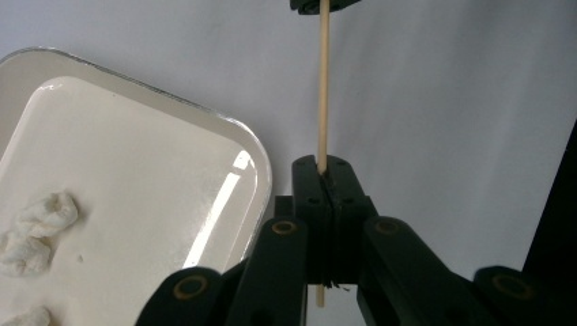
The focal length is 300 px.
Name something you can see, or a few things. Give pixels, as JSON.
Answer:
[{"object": "thin wooden stick", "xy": [324, 82]}]

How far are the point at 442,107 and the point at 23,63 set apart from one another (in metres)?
0.212

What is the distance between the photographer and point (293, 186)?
0.090m

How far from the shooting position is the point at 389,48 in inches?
6.06

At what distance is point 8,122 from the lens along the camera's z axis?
154 mm

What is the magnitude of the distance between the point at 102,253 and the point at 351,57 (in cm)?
16.5

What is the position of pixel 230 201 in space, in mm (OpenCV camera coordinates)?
(-30, 20, 151)

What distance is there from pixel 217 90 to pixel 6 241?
12.5 centimetres

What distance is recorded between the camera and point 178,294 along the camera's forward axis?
0.179 ft

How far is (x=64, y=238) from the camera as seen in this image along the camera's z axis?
153 millimetres

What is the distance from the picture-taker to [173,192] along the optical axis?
15.3cm

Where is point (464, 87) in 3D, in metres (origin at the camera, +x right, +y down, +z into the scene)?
(0.091, -0.039, 0.151)

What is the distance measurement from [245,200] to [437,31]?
13.3 centimetres

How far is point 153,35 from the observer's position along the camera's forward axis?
16.0cm

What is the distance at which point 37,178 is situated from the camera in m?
0.156
